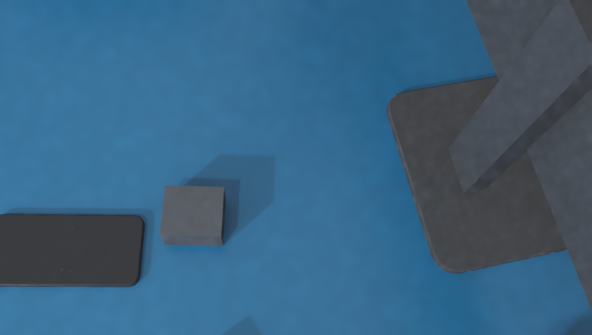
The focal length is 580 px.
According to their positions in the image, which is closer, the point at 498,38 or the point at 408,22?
the point at 498,38

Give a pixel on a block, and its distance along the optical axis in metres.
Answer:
[193, 216], 0.581 metres

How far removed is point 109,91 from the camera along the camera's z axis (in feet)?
2.196

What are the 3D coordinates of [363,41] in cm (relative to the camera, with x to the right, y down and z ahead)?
(8.4, -15.7, 71.9)

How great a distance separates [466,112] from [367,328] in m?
0.277

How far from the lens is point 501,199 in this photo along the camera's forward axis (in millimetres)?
638

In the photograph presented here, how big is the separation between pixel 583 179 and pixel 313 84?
0.326 metres

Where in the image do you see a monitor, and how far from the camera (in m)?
(498, 134), 0.538 m

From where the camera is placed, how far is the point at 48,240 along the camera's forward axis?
591mm

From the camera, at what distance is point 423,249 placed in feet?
2.038

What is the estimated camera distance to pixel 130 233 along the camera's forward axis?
59.9 cm

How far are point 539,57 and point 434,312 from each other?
280 mm

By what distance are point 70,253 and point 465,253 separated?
1.344 ft

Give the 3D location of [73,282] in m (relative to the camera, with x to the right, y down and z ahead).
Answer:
(-0.222, 0.115, 0.576)

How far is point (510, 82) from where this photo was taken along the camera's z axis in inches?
19.75

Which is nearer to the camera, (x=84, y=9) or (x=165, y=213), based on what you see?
(x=165, y=213)

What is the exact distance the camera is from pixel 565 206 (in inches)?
19.69

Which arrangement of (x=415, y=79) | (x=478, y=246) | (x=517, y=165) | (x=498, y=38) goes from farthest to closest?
1. (x=415, y=79)
2. (x=517, y=165)
3. (x=478, y=246)
4. (x=498, y=38)

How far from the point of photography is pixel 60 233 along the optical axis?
0.594m
